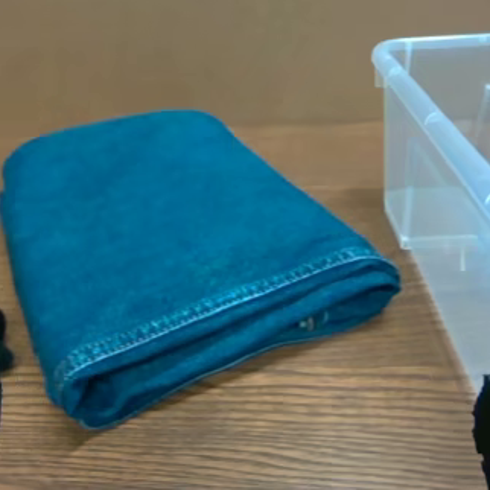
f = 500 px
Q: How far in front of the end effector tip, along its axis, is the blue denim cloth at (x=189, y=268)?
A: 7.0 inches
Q: To center the gripper on the blue denim cloth at (x=189, y=268), go left or right?
A: left
